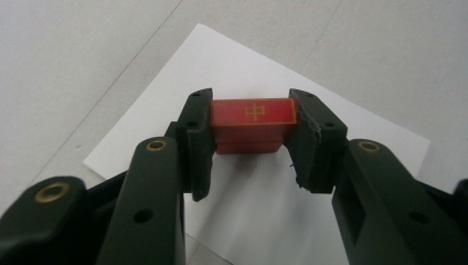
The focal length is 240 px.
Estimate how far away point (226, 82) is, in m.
0.139
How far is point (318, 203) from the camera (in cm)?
11.8
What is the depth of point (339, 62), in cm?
14.3
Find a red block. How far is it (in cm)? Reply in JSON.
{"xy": [252, 125], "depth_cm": 8.0}
